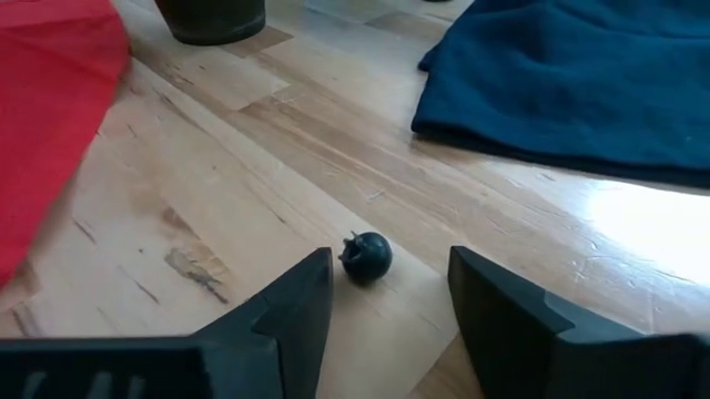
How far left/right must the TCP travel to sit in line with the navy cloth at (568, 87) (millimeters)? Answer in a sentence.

The sideways correction needed to align the end effector with the navy cloth at (568, 87) is 90 mm to the right.

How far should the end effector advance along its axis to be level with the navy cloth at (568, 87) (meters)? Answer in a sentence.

Looking down the gripper's axis, the fingertips are behind the navy cloth at (568, 87) by 0.087 m.

